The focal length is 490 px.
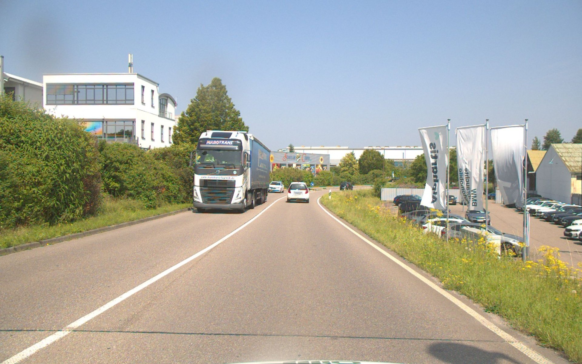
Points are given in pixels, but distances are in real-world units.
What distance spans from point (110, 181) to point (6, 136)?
9.06 m

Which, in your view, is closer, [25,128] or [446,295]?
[446,295]

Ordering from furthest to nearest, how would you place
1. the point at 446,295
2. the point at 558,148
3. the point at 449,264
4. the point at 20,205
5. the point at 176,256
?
the point at 558,148, the point at 20,205, the point at 176,256, the point at 449,264, the point at 446,295

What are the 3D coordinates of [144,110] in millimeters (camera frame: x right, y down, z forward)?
(-19304, -8303, 62507)

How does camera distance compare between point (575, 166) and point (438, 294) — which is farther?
point (575, 166)

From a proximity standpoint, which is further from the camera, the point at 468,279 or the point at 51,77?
the point at 51,77

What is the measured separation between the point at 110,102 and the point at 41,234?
51632 mm

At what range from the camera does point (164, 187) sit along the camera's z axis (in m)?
25.5

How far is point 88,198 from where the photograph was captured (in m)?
16.2

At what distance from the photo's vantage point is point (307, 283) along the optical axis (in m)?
7.46

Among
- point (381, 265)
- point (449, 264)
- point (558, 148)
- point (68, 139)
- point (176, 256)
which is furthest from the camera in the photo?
point (558, 148)

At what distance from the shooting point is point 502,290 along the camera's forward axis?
244 inches

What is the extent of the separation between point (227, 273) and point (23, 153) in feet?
27.9

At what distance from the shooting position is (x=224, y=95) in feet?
158

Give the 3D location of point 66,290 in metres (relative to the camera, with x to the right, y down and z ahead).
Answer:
(-3.31, 1.53, 7.07)

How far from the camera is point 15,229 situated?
12500 mm

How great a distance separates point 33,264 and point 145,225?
8294mm

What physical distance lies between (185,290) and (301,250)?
4712 millimetres

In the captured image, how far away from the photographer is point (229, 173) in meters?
23.9

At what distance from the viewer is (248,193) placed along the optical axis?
2578 cm

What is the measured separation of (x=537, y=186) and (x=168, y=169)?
65.0 m

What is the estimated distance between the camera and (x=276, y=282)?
750 cm

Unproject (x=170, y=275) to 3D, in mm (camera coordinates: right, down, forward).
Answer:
(-2060, 1503, 8025)
